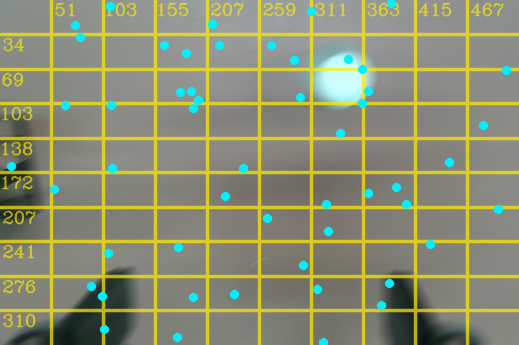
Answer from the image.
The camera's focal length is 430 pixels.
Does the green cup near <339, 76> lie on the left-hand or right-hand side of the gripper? Pretty sure it's right.
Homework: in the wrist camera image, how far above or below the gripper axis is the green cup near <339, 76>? Move 7.8 centimeters up.
